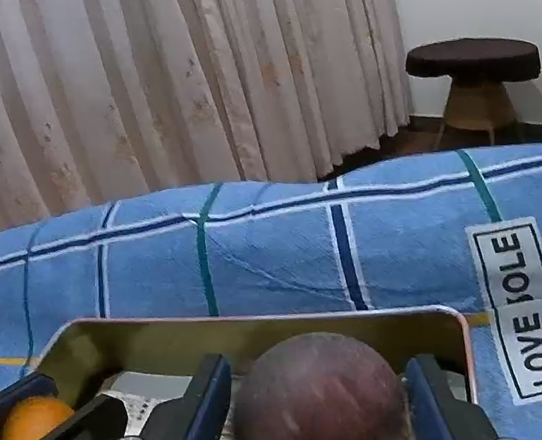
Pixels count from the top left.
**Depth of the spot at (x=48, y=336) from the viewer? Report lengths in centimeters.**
26.4 centimeters

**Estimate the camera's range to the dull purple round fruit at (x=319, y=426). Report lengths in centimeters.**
9.0 centimeters

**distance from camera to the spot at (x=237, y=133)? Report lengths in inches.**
57.7 inches

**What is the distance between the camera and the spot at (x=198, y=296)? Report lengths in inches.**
9.1 inches

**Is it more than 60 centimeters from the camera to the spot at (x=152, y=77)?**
Yes

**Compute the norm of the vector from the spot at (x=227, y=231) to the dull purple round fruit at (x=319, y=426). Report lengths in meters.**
0.152 meters

